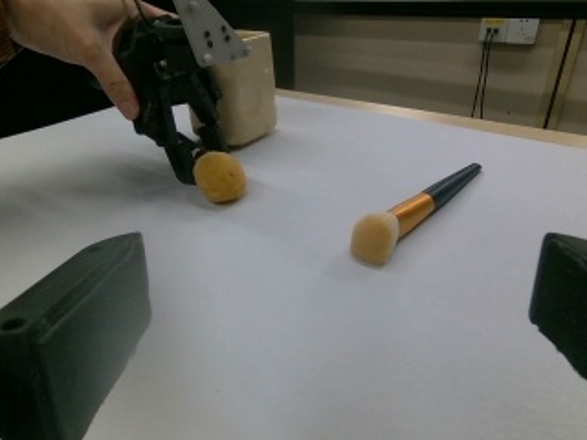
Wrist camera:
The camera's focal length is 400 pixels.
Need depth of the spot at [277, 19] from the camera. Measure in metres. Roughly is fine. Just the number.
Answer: 1.32
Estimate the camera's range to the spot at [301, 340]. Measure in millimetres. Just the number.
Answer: 210
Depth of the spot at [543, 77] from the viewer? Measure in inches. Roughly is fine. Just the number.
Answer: 50
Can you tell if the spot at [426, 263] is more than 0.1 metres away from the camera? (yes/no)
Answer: yes
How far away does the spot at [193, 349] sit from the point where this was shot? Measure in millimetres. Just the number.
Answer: 210
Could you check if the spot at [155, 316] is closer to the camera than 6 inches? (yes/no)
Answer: no
